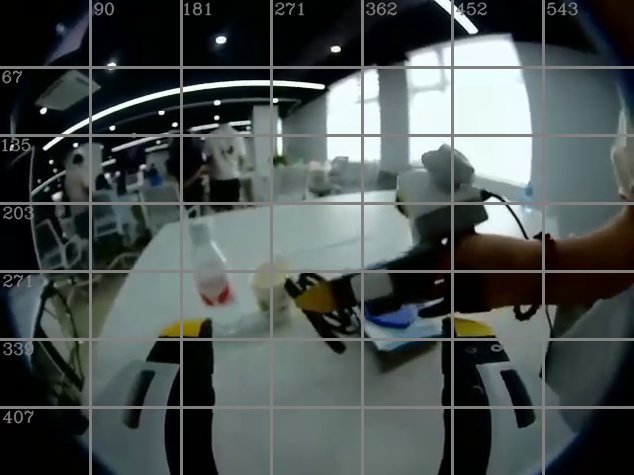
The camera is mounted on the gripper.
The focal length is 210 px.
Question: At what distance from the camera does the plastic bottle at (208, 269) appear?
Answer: Looks like 23.2 cm.

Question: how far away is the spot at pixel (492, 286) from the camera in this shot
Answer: About 11.8 cm.

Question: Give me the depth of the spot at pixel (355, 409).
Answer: About 16.5 cm.

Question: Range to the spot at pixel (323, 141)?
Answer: Approximately 462.8 cm.

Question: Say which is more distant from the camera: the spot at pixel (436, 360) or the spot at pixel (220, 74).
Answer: The spot at pixel (220, 74) lies farther out.

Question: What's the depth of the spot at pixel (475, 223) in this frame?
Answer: Around 12.9 cm.

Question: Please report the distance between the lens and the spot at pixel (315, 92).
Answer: Around 440.6 cm.

